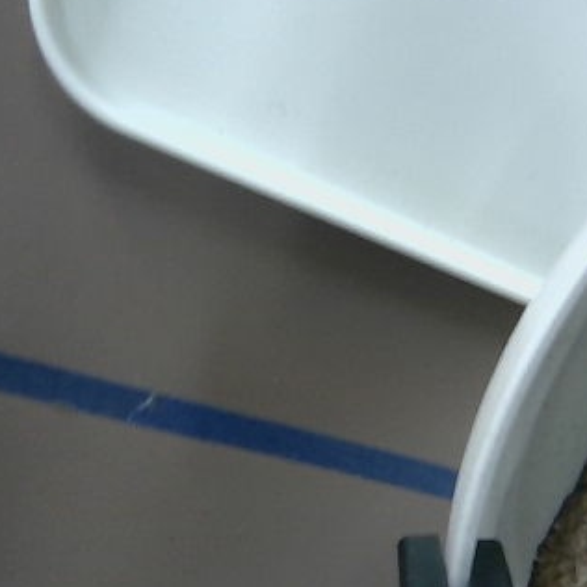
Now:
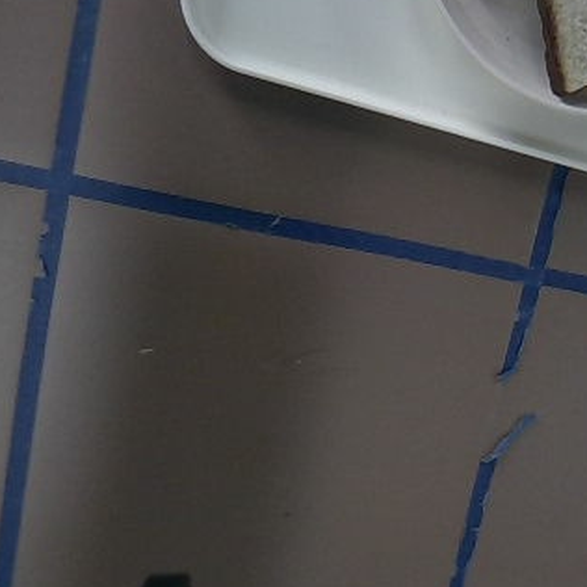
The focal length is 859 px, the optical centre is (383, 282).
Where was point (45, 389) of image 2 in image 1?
out of view
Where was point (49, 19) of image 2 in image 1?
out of view
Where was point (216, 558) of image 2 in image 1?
out of view
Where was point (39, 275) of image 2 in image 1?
out of view
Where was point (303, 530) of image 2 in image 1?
out of view
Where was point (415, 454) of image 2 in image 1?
out of view
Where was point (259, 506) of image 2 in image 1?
out of view
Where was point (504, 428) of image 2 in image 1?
out of view
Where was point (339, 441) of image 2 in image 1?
out of view
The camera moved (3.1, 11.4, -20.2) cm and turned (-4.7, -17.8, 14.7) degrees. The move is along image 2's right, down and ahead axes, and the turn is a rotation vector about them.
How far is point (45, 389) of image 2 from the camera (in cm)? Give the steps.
Match in image 1: out of view, so can't triangulate
Depth by eye ≈ 45.3 cm
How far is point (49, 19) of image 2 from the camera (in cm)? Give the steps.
Match in image 1: out of view, so can't triangulate
Depth by eye ≈ 42.5 cm
